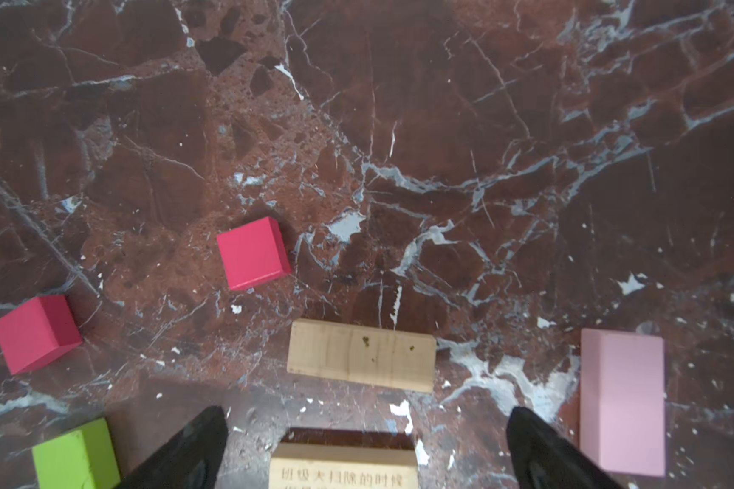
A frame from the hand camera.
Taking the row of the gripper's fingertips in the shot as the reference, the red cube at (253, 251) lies above it.
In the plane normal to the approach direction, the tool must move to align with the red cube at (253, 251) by 2.3 in to the left and 0.8 in up.
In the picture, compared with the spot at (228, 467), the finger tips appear higher.
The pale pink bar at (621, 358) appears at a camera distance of 5.4 in.
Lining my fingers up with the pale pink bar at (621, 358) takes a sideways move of 5.0 in to the right.
